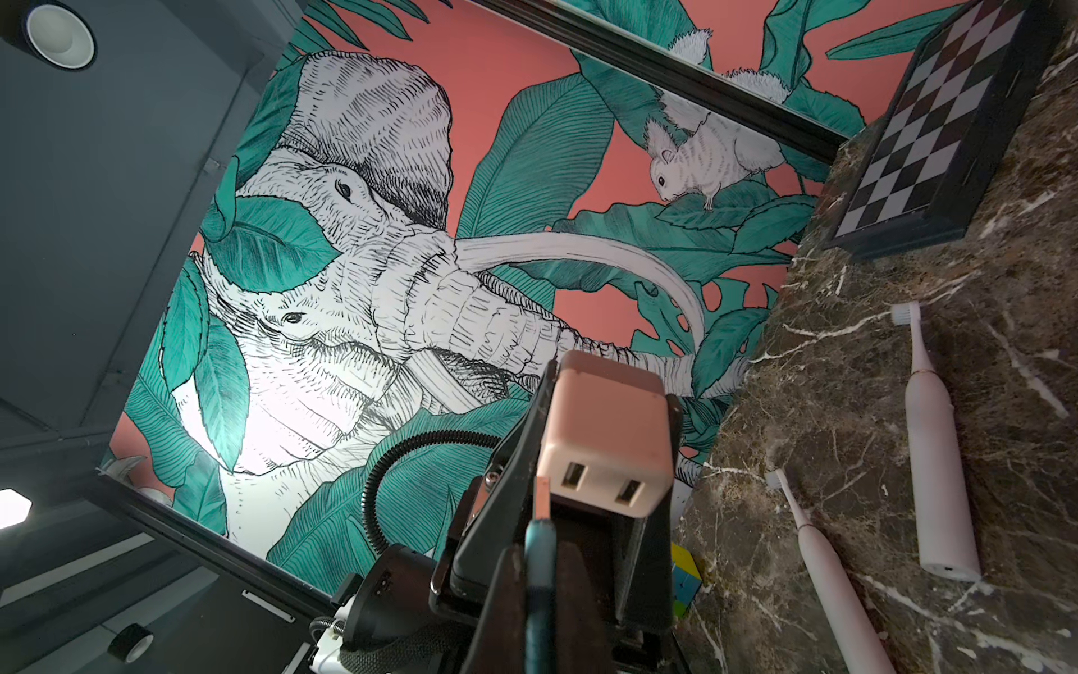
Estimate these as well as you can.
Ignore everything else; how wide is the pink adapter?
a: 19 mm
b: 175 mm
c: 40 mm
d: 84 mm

c: 40 mm

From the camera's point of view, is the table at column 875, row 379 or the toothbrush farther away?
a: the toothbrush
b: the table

b: the table

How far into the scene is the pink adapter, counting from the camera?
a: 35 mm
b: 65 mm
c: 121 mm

c: 121 mm

